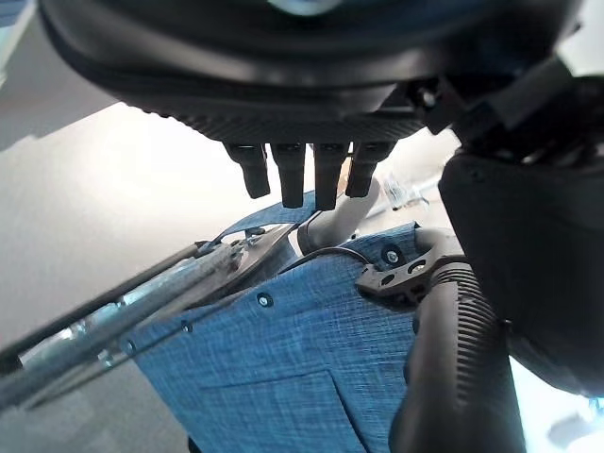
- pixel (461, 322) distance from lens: 6 cm
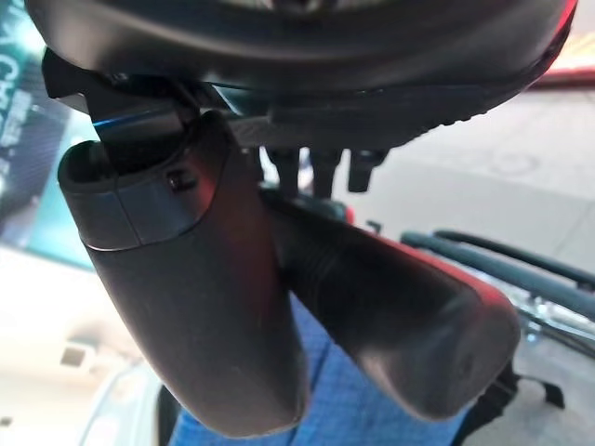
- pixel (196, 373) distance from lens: 7 cm
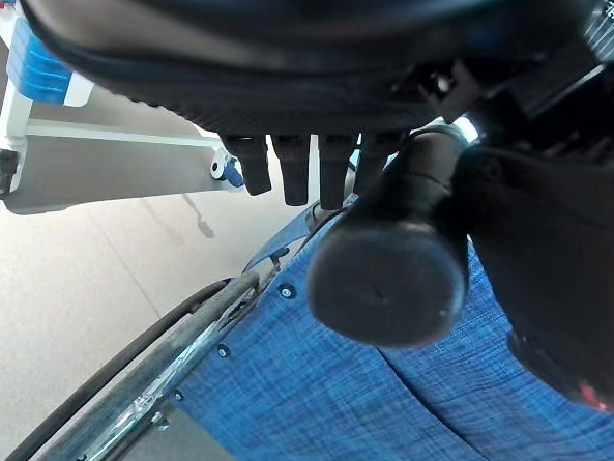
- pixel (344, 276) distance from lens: 6 cm
